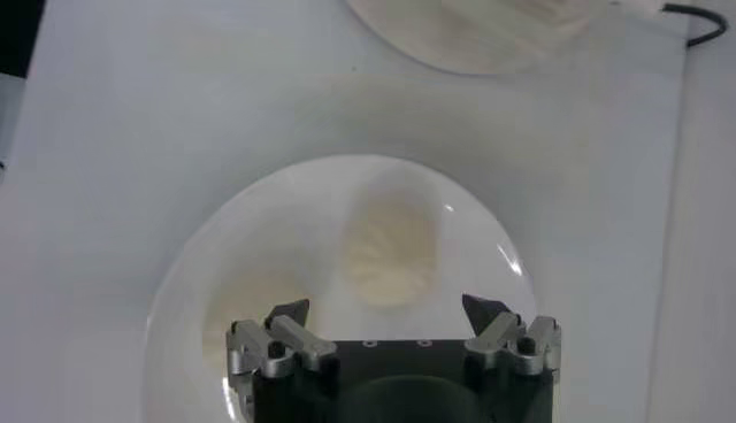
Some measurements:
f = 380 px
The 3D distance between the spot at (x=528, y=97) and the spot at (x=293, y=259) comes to 27.1 cm.
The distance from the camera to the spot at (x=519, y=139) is 36.3 cm.
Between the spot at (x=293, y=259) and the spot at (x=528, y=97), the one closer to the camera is the spot at (x=293, y=259).
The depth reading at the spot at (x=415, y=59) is 33.5 cm.
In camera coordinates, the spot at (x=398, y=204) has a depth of 30.9 cm.
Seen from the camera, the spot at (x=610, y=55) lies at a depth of 39.7 cm.
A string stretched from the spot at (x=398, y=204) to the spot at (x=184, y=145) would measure 16.9 cm.
